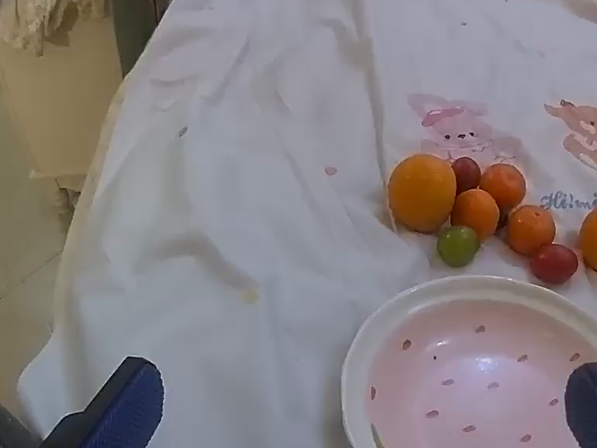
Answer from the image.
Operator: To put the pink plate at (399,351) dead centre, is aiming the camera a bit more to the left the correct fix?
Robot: no
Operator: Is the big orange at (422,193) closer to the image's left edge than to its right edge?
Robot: no
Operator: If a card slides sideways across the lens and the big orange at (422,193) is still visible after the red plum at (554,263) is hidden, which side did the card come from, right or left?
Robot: right
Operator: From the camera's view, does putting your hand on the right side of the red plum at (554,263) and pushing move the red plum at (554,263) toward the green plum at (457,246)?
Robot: yes
